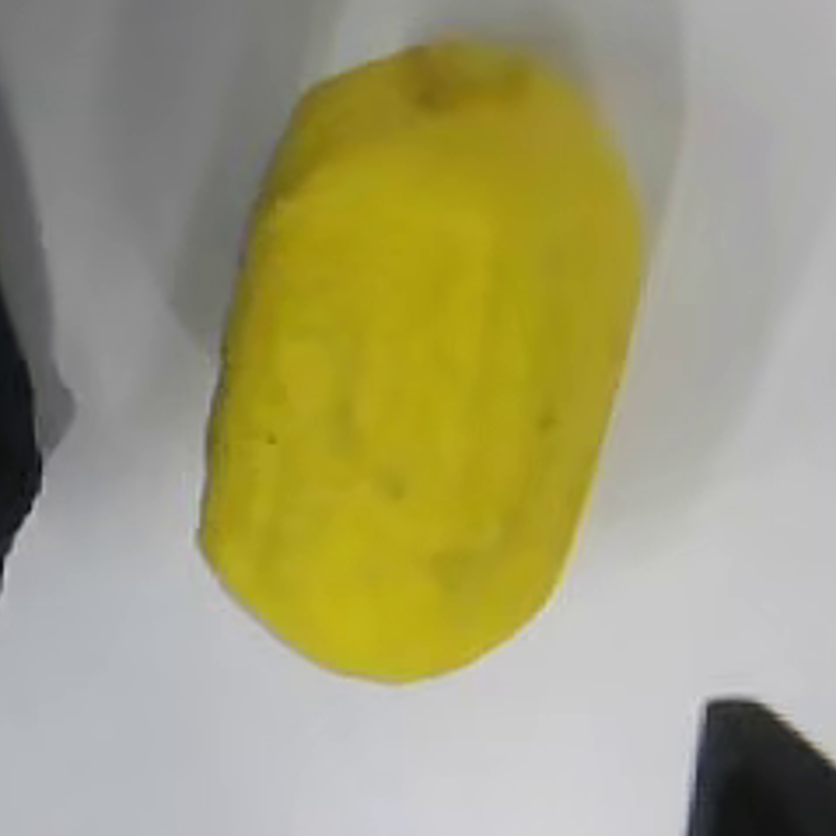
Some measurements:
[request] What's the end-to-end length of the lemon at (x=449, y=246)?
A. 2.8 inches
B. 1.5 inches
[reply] A
